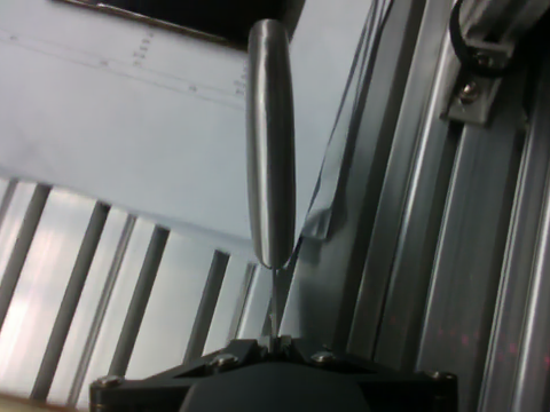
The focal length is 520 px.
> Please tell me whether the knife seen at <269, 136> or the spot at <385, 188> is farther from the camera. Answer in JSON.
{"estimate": "spot at <385, 188>"}
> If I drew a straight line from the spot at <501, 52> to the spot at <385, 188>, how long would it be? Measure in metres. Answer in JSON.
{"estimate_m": 0.098}
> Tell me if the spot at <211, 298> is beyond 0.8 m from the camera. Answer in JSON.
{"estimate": false}
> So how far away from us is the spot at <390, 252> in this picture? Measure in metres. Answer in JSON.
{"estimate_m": 0.301}
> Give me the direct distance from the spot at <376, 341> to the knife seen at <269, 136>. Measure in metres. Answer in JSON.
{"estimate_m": 0.175}
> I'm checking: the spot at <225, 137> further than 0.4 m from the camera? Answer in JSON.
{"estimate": false}
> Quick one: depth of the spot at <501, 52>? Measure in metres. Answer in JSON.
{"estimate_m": 0.284}
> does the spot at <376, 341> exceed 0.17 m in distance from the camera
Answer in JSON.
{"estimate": true}
